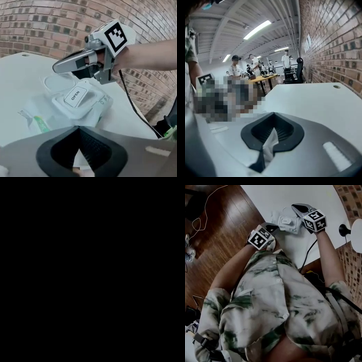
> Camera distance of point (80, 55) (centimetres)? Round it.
16 cm
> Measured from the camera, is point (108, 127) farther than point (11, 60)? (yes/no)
no
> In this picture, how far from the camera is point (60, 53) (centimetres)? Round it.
52 cm
